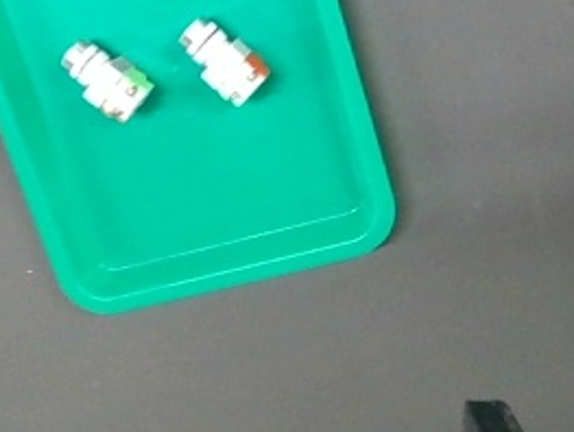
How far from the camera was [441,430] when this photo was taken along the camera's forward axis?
0.692m

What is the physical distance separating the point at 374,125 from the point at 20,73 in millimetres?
264

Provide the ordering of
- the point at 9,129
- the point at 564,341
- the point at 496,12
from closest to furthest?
the point at 496,12
the point at 9,129
the point at 564,341

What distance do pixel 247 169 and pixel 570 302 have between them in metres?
0.261

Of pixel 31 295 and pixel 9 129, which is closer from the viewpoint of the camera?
pixel 9 129

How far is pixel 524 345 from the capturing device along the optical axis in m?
0.659

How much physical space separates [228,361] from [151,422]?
9.0cm

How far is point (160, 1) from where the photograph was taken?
23.54 inches

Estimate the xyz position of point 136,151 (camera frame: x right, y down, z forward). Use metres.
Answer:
(-0.114, -0.049, 0.638)

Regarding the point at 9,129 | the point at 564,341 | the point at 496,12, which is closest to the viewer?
the point at 496,12

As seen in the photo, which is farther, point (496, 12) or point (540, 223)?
point (540, 223)

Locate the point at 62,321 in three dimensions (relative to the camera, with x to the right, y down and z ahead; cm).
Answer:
(-18.4, 8.5, 69.7)

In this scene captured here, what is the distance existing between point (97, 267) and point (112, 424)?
148 mm

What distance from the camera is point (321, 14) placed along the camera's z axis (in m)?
0.562

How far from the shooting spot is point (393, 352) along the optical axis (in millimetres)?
673

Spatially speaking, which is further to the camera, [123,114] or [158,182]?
[158,182]

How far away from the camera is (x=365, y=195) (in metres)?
0.612

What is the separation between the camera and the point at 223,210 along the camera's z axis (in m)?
0.647

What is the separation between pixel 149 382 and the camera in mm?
707

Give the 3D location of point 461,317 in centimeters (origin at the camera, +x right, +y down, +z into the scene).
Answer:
(13.3, 7.6, 65.6)

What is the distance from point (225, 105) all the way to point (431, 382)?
0.886 feet

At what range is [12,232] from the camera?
67.5 cm

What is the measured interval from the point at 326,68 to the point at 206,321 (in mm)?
226
